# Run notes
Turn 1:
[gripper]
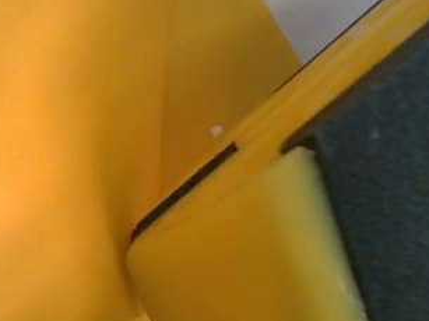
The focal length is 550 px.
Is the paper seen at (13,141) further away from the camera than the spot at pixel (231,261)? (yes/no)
Yes

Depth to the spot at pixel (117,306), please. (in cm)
9.3 cm

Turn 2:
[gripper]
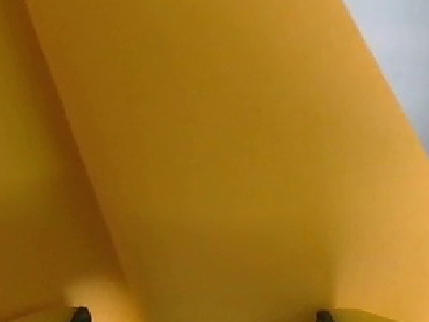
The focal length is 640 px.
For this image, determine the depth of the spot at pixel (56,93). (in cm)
8.5 cm

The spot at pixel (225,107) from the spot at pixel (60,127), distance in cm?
2.2 cm

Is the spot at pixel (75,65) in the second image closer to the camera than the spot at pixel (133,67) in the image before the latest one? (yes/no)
Yes

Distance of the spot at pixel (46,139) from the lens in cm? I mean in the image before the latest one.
9.1 cm

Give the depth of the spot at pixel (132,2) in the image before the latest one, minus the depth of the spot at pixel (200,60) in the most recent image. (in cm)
2.2 cm

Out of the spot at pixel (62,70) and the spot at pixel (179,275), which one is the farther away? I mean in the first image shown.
The spot at pixel (62,70)

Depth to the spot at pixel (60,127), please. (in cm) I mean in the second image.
8.6 cm

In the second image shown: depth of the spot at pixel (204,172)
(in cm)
8.8 cm

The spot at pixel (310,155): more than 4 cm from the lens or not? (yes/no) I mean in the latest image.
Yes

